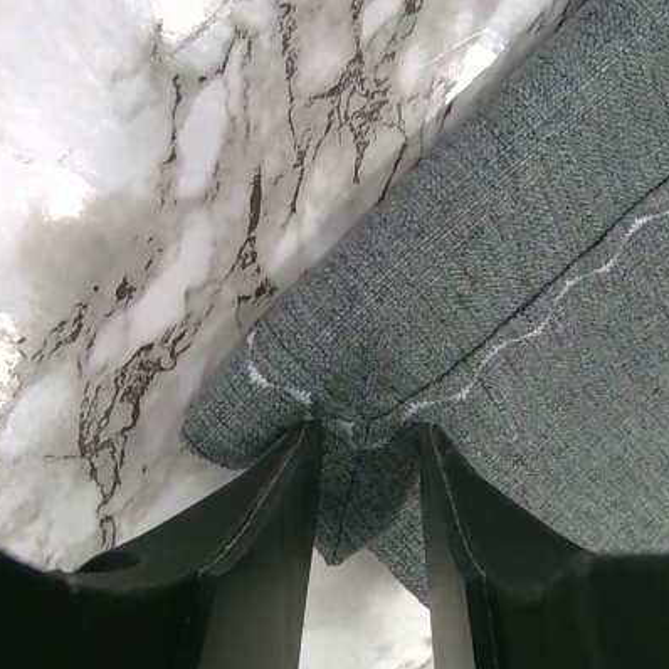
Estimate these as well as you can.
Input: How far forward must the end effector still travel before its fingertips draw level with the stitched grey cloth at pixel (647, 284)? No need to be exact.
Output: 4 cm
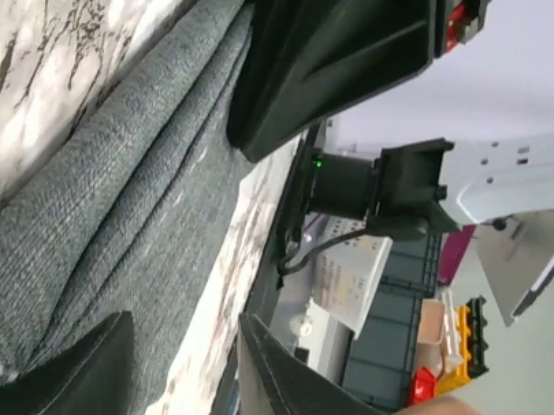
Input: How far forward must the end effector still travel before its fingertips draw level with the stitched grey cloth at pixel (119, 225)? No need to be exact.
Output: 1 cm
